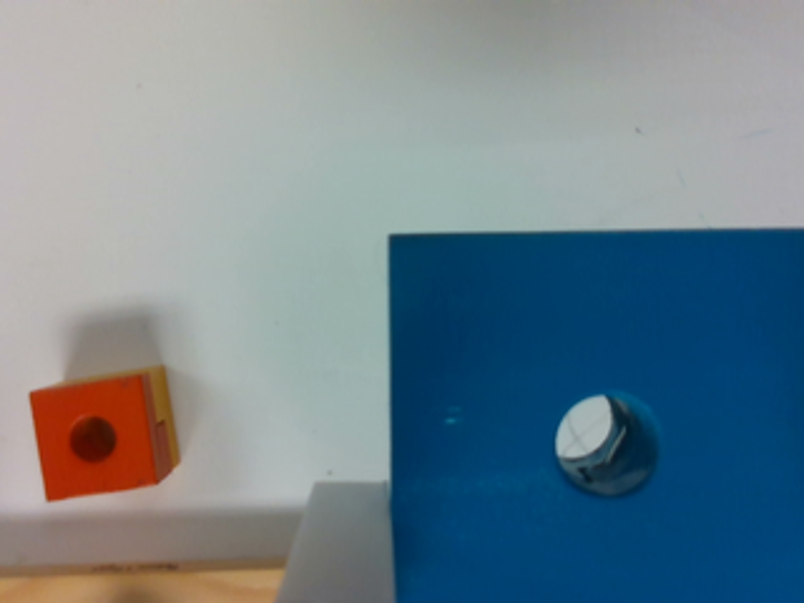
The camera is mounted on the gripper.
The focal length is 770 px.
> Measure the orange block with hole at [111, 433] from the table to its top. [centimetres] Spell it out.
Three centimetres.
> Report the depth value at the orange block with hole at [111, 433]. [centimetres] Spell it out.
Twenty-nine centimetres.
